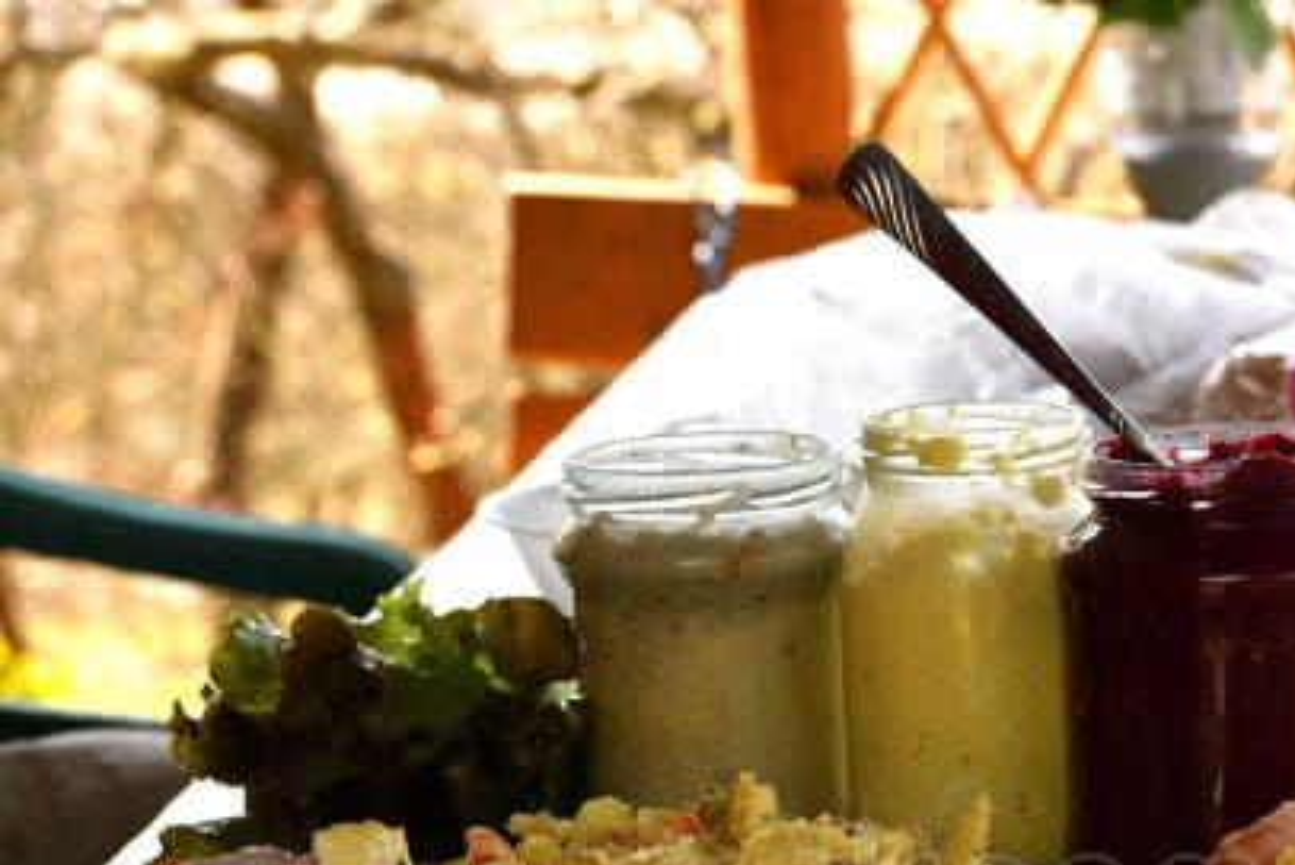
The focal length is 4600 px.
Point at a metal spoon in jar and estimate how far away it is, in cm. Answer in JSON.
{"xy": [974, 279], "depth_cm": 131.1}
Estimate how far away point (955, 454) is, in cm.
134.2
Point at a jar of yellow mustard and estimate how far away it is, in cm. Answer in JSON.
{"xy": [961, 617], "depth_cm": 134.9}
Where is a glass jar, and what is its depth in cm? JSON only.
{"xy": [1229, 652], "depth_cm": 128.4}
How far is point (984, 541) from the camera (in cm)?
134.6
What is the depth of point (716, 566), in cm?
133.8
